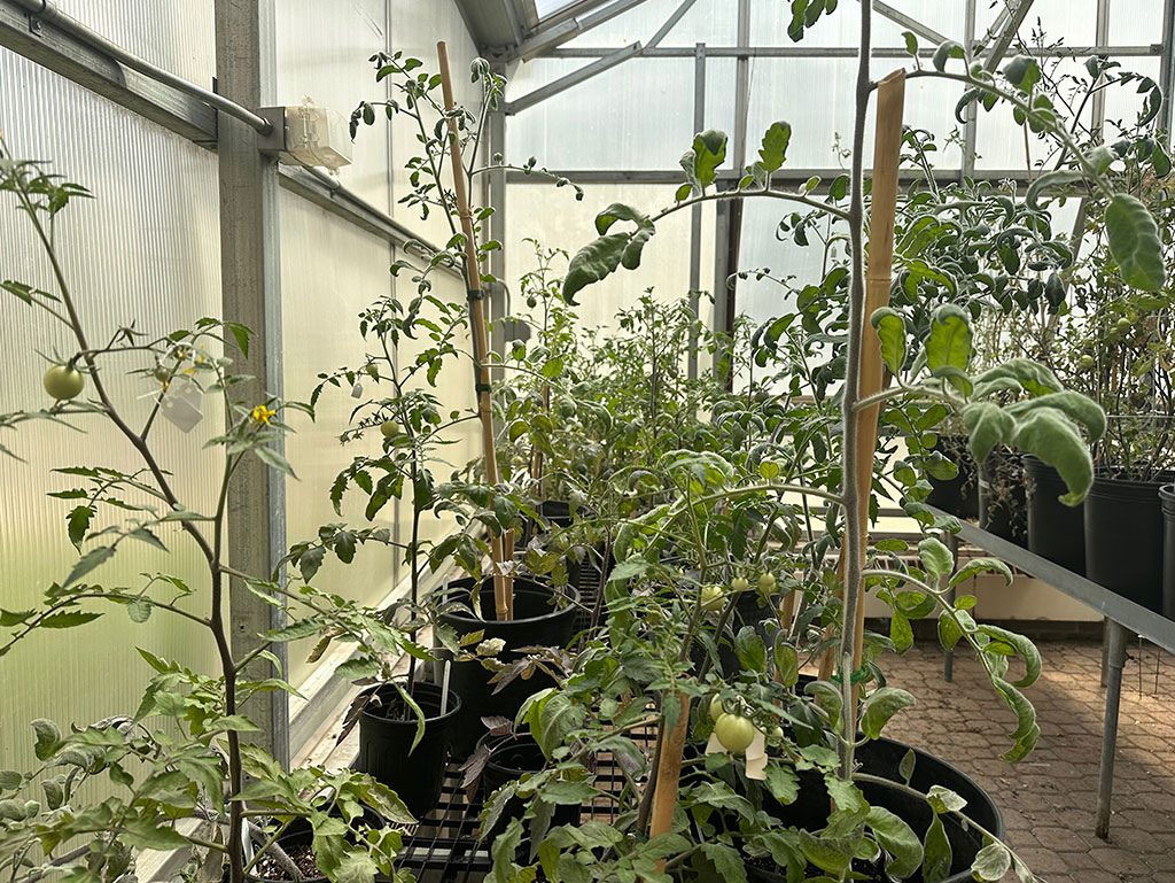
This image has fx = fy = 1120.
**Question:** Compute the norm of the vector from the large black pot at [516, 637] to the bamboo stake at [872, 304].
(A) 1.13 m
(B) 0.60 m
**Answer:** A

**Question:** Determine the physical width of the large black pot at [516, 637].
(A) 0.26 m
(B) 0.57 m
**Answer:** A

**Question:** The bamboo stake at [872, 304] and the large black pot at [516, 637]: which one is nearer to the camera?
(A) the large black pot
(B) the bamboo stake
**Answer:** B

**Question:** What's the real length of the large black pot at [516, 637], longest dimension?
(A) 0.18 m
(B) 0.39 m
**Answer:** B

